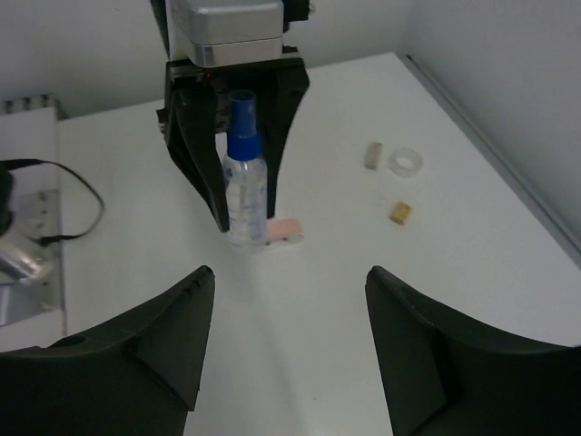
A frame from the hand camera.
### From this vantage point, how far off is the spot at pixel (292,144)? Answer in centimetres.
approx. 62.3 centimetres

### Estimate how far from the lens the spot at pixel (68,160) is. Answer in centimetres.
approx. 58.6 centimetres

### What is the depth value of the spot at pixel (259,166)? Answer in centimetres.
approx. 24.8 centimetres

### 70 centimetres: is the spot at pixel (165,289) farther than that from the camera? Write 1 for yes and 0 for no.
0

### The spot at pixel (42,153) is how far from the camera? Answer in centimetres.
approx. 58.4 centimetres

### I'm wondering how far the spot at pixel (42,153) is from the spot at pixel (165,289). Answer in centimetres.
approx. 33.7 centimetres

